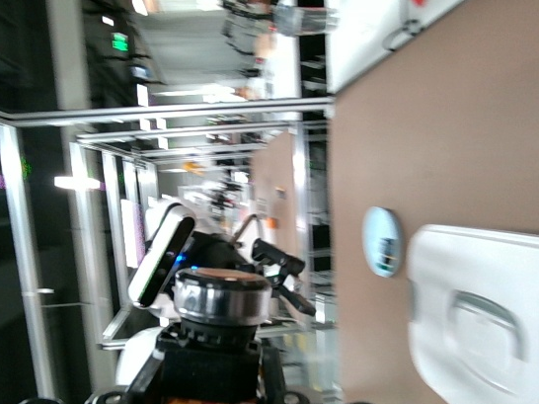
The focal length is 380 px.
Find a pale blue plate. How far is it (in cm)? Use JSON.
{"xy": [381, 241], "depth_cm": 102.9}
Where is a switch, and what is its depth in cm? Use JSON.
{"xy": [218, 360], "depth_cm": 13.4}
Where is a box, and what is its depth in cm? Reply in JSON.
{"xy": [493, 339], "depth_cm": 41.7}
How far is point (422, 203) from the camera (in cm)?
83.6
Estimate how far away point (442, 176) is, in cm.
75.3
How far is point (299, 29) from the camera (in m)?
1.31
